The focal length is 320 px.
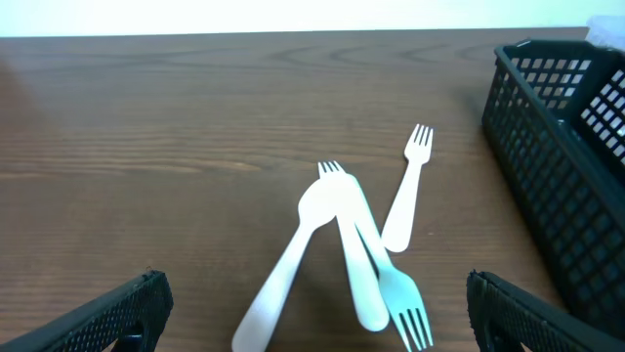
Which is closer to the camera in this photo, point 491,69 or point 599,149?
point 599,149

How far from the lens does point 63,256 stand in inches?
9.93

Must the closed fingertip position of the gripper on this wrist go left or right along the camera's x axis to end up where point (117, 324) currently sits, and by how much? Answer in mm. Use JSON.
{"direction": "left", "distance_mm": 44}

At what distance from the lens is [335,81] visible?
0.440 metres

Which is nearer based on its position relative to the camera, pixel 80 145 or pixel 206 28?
pixel 80 145

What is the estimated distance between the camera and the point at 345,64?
0.477 m

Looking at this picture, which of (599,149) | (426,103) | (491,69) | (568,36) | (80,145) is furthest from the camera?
(568,36)

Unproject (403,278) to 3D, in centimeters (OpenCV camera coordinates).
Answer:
(6.4, 7.3, 22.9)

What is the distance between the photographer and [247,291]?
0.762 feet

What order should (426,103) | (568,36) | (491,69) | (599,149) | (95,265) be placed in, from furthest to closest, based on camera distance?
1. (568,36)
2. (491,69)
3. (426,103)
4. (599,149)
5. (95,265)

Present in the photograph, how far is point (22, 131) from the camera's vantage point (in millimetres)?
367

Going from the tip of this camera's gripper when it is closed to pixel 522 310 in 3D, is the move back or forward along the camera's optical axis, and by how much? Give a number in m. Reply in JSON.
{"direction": "back", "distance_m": 0.025}

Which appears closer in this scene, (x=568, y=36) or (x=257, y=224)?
(x=257, y=224)

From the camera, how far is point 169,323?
0.217m

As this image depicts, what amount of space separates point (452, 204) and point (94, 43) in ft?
2.010

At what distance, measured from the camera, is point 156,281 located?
0.090m

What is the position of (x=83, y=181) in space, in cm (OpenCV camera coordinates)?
(-22.8, 0.5, 31.0)

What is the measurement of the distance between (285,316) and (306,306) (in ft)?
0.052

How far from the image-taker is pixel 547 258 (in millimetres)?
245

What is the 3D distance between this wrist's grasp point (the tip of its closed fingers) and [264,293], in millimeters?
145

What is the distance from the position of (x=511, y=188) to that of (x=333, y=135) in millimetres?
186

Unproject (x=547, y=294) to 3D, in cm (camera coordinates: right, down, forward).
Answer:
(17.1, 8.7, 23.0)

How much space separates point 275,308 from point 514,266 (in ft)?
0.611

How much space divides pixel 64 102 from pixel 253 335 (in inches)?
15.89

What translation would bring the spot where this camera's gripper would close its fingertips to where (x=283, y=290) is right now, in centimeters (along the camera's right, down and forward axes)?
(-2.1, 4.8, 13.2)

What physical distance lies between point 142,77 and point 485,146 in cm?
46.0

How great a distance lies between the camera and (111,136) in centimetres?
35.9
